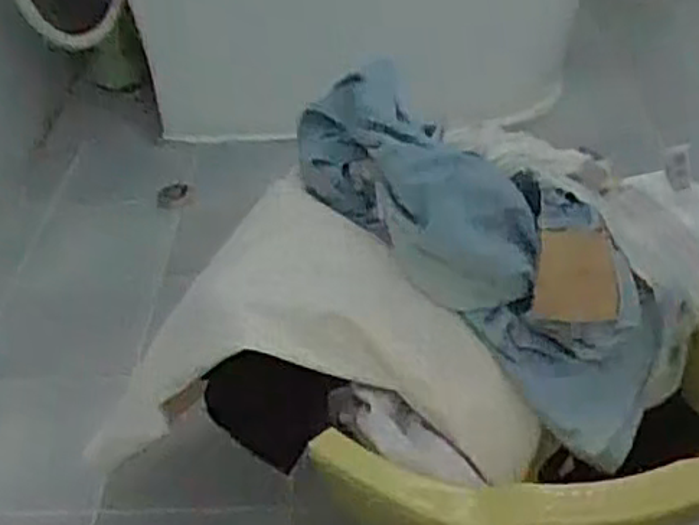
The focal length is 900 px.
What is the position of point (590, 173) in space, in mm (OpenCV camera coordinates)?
(182, -67, 673)

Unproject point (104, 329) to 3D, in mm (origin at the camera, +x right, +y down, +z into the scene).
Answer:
(-280, 77, 1038)

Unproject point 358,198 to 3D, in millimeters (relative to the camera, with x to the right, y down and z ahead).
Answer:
(7, -49, 685)

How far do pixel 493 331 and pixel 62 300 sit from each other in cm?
58.7

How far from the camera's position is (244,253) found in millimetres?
602

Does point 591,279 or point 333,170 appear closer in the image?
point 591,279

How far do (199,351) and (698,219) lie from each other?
40.1 cm

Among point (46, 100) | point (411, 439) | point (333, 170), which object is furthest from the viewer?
point (46, 100)

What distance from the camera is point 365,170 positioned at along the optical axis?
0.684m

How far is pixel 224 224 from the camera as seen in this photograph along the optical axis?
3.663 feet

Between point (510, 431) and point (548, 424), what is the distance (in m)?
0.030

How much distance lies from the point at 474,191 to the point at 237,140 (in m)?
0.659

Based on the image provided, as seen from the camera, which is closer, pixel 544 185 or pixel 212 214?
pixel 544 185

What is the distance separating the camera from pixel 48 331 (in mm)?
1038

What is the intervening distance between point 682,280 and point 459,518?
297 millimetres

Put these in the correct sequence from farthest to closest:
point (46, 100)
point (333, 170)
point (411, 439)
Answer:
point (46, 100) > point (333, 170) > point (411, 439)

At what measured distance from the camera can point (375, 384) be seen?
574 millimetres

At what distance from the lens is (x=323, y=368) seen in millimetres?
564

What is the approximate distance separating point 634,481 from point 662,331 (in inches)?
7.63

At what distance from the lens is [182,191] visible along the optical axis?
1.127m

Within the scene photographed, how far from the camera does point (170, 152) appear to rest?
1168mm

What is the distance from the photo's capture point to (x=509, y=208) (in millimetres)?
583

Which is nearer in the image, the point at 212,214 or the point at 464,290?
the point at 464,290
